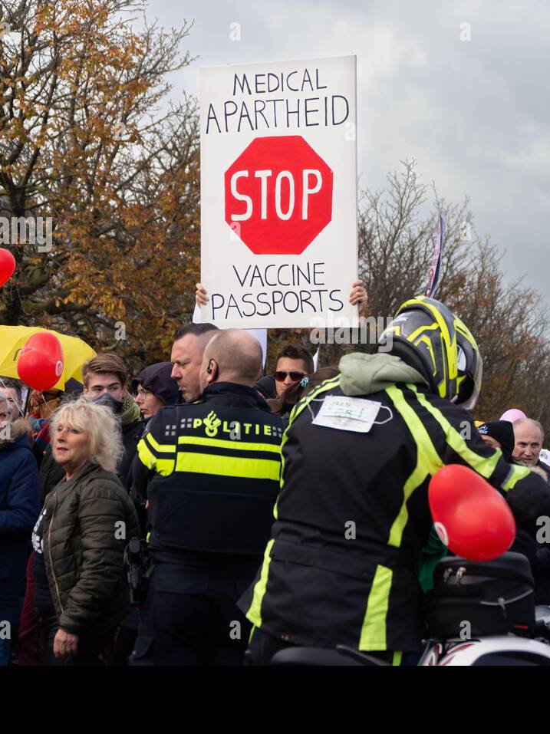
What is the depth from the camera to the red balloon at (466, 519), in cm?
295.7
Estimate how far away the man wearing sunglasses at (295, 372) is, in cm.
662.5
